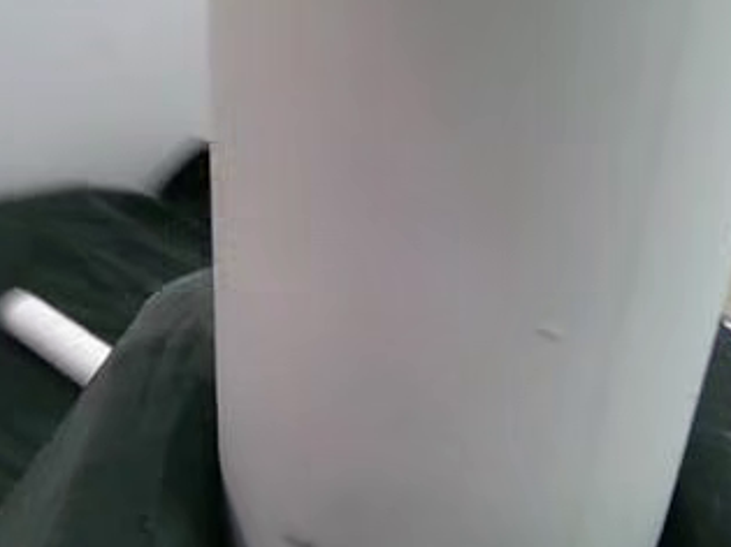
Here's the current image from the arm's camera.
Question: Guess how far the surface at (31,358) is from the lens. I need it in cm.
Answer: 52.6 centimetres

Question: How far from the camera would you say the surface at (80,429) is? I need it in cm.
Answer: 6.3 centimetres

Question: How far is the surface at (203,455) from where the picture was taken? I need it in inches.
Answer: 2.5 inches

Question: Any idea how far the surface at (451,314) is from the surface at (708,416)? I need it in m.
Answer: 0.024 metres

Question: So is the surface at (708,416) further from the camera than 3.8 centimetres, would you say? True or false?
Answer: true

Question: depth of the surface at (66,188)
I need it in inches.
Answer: 27.4 inches

